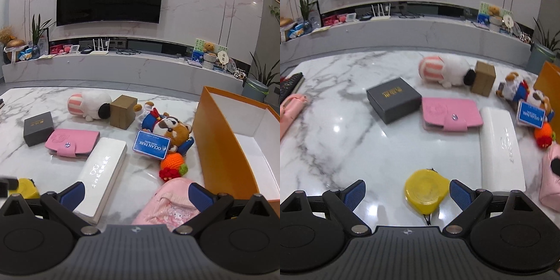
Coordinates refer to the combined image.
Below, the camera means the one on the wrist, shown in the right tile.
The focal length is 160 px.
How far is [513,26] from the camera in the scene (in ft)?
4.00

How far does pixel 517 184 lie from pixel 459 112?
14.7cm

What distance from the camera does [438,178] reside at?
19.1 cm

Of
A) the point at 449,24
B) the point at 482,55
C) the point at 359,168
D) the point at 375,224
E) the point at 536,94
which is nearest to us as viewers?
the point at 375,224

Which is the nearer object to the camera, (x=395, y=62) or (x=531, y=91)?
(x=531, y=91)

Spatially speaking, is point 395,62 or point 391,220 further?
point 395,62

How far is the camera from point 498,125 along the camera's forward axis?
23.9 cm

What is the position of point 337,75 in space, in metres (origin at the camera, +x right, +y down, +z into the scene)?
(-0.215, -0.175, 0.360)

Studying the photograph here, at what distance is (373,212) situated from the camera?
0.18m

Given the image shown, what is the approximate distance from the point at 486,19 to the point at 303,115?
1889 millimetres

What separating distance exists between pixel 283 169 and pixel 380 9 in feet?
5.80

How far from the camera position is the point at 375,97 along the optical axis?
255mm

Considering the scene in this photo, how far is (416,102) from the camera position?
26.6 centimetres

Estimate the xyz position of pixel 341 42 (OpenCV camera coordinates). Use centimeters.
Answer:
(-82.4, -107.6, 134.9)

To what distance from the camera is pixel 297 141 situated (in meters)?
0.23

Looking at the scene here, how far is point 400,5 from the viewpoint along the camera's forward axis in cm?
123.5

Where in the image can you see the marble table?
(342, 134)

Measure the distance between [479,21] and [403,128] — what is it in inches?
71.33
